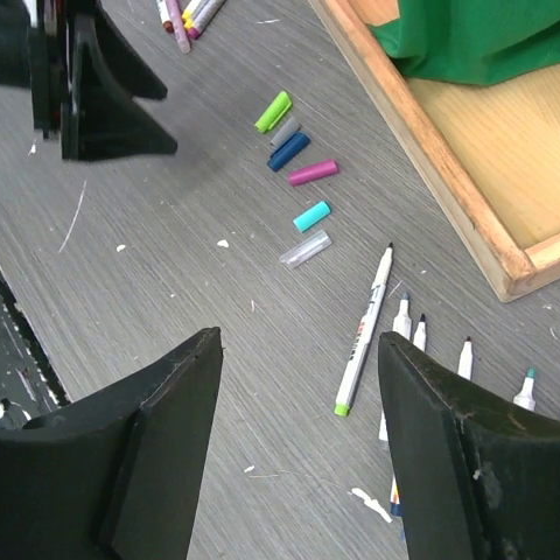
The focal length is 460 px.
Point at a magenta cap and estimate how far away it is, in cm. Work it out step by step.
Pixel: (326, 168)
Opposite edges: (288, 180), (336, 165)
Apparent span = sqrt((336 - 288)^2 + (180 - 165)^2) = 50 px
Real span ≈ 4.2 cm
Distance from the camera = focal length * real span / apparent span = 460 * 4.2 / 50 = 38.6 cm
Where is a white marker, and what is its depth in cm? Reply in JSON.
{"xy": [466, 358], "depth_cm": 30.9}
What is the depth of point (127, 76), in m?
0.375
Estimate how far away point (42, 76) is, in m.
0.288
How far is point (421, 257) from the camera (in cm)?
34.5
